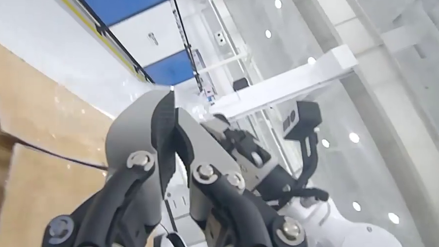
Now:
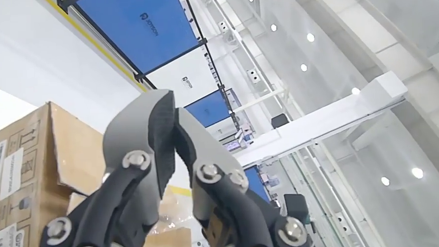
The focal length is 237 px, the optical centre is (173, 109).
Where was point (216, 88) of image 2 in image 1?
[182, 47]
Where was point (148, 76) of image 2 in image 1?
[111, 29]
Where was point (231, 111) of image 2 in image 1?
[196, 72]
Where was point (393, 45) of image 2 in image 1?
[352, 19]
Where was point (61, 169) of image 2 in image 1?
[1, 117]
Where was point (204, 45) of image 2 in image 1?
[173, 0]
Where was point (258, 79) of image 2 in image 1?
[224, 42]
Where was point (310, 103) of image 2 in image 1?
[270, 69]
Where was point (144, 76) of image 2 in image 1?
[107, 29]
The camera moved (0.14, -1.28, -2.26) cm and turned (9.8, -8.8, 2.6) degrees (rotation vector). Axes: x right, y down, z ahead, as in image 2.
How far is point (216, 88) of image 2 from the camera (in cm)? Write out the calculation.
In image 1: (182, 47)
Lens distortion: small
Corrected for the turn = (182, 47) rotated by (-9.8, 8.8, -2.6) degrees = (216, 87)
Disparity in y = 87 - 88 = -1 px, too small to triangulate
Depth ≈ 443.3 cm
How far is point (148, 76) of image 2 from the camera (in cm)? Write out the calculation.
In image 1: (111, 29)
Lens distortion: small
Corrected for the turn = (111, 29) rotated by (-9.8, 8.8, -2.6) degrees = (148, 76)
Disparity in x = 148 - 148 = 0 px, too small to triangulate
Depth ≈ 356.9 cm
